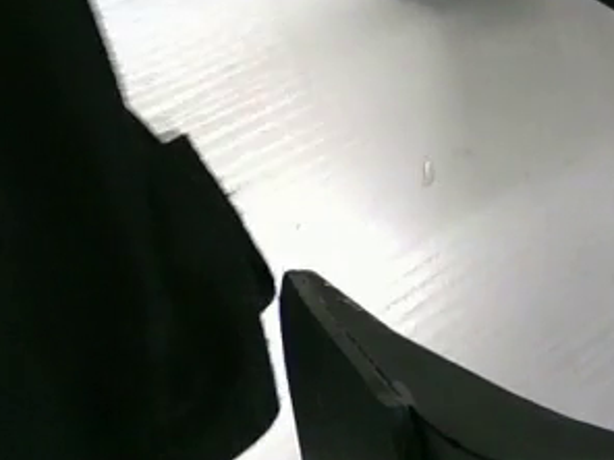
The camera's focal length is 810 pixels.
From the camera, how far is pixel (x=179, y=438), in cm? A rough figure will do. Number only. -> 20
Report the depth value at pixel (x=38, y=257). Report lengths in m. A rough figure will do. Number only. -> 0.18
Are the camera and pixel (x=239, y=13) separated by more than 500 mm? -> nope
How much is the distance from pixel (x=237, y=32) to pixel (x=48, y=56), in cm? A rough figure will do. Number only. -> 5
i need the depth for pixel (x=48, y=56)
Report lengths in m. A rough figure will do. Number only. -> 0.18
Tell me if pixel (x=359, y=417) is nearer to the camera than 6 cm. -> nope
